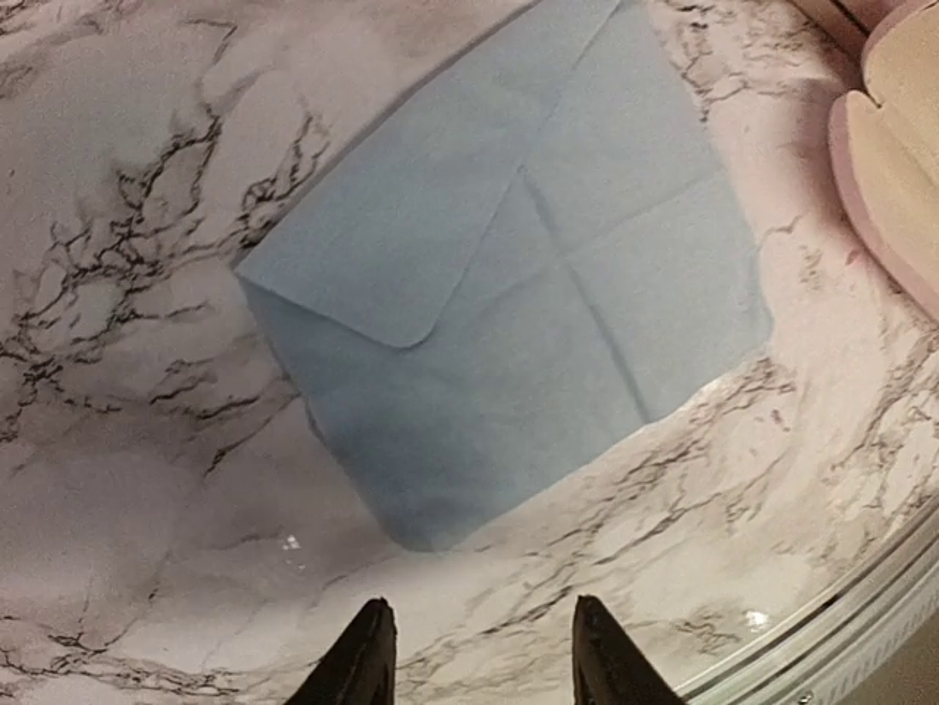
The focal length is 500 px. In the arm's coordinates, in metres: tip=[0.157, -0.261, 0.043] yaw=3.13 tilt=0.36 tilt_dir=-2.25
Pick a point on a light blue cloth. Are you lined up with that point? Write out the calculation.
Light blue cloth: at (517, 278)
Spot straight below the gripper: (452, 539)
Gap right in the picture ~ 0.019 m
Gap up in the picture ~ 0.068 m
Picture right, in the arm's axes = (cos(yaw), sin(yaw)) = (cos(3.13), sin(3.13)) = (-1.000, 0.012)
Picture up, in the arm's axes = (-sin(yaw), cos(yaw)) = (-0.012, -1.000)
Move = gap right * picture right + gap up * picture up = 0.019 * (-1.000, 0.012) + 0.068 * (-0.012, -1.000) = (-0.020, -0.068) m
Target = tip + move = (0.157, -0.261) + (-0.020, -0.068) = (0.137, -0.329) m
Length of the move = sqrt((-0.020)**2 + (-0.068)**2) = 0.071 m
Lined up (within 0.02 m)? 0.071 >= 0.02, so no
